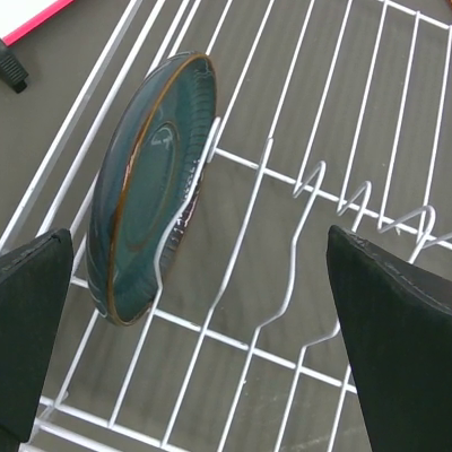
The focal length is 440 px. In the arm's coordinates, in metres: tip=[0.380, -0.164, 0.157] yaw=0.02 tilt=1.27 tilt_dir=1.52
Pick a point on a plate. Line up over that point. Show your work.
Plate: pixel (129, 234)
Spot straight below the gripper: (161, 284)
Error right in the image ≈ -0.021 m
Error up in the image ≈ 0.011 m
Image right, in the arm's axes = (cos(yaw), sin(yaw)) = (cos(0.02), sin(0.02)) = (1.000, 0.020)
Image up, in the arm's axes = (-sin(yaw), cos(yaw)) = (-0.020, 1.000)
Move = error right × image right + error up × image up = -0.021 × (1.000, 0.020) + 0.011 × (-0.020, 1.000) = (-0.021, 0.011) m
New position = tip + move = (0.380, -0.164) + (-0.021, 0.011) = (0.359, -0.153) m
Length of the move = √((-0.021)² + 0.011²) = 0.024 m
Lined up already (within 0.02 m)? 0.024 ≥ 0.02, so no
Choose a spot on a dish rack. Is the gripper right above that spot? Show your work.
Dish rack: pixel (365, 121)
Spot straight below the gripper: (161, 284)
Error right in the image ≈ 0.161 m
Error up in the image ≈ 0.136 m
Image right, in the arm's axes = (cos(yaw), sin(yaw)) = (cos(0.02), sin(0.02)) = (1.000, 0.020)
Image up, in the arm's axes = (-sin(yaw), cos(yaw)) = (-0.020, 1.000)
Move = error right × image right + error up × image up = 0.161 × (1.000, 0.020) + 0.136 × (-0.020, 1.000) = (0.158, 0.139) m
New position = tip + move = (0.380, -0.164) + (0.158, 0.139) = (0.538, -0.025) m
Length of the move = √(0.158² + 0.139²) = 0.210 m
Lined up (within 0.02 m)? 0.210 ≥ 0.02, so no
